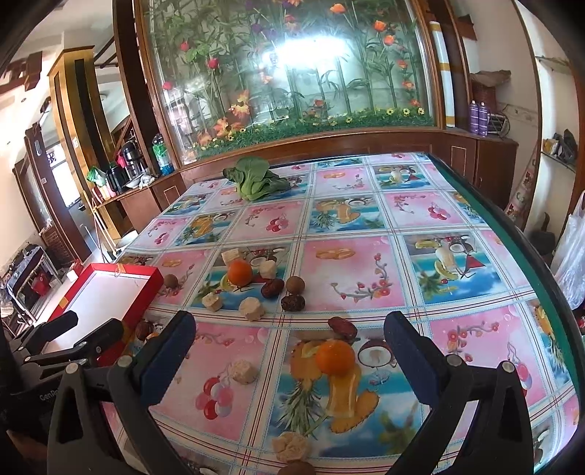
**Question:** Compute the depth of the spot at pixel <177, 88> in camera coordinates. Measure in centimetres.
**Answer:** 111 centimetres.

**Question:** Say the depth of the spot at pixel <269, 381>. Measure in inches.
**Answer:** 7 inches.

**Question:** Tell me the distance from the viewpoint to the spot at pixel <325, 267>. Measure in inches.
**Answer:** 11 inches.

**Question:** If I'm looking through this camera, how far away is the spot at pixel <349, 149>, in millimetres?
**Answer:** 1204 millimetres.

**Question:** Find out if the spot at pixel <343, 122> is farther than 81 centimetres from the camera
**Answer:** Yep.

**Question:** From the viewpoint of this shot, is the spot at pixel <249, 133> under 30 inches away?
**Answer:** Nope.

